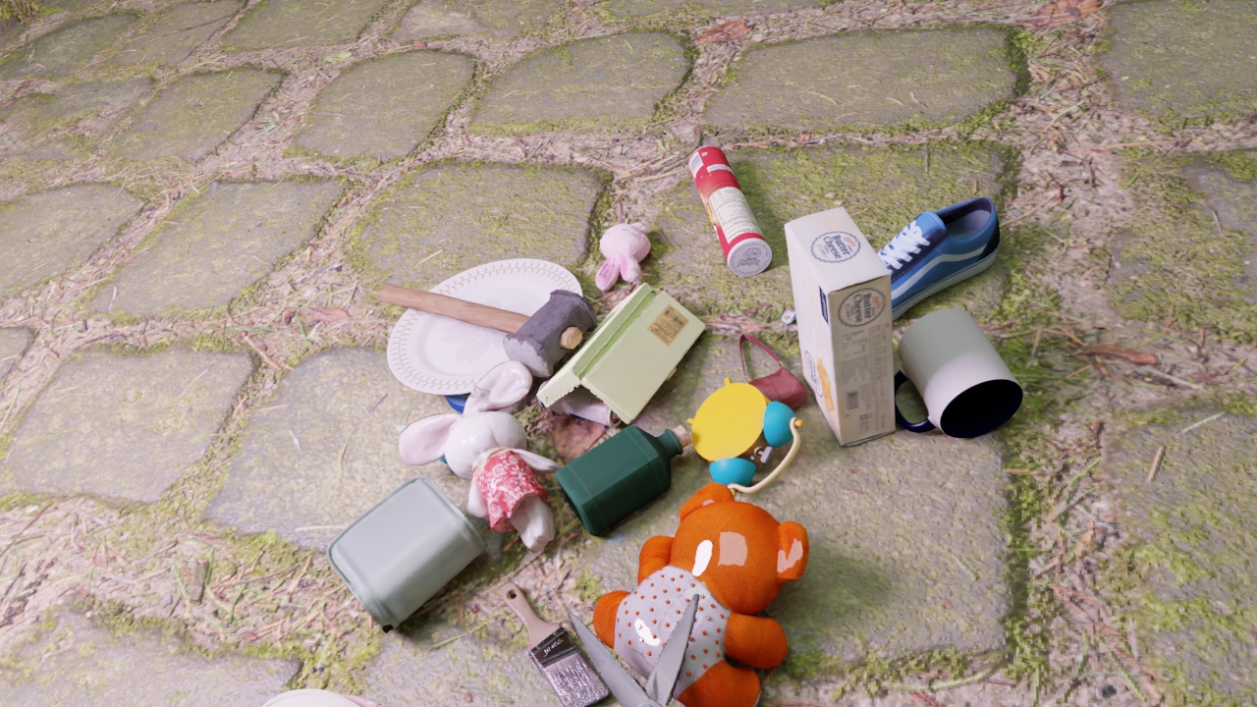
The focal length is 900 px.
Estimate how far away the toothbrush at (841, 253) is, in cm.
101.9
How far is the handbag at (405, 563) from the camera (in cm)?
85.7
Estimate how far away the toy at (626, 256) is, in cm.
110.9
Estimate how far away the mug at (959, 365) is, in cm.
85.3
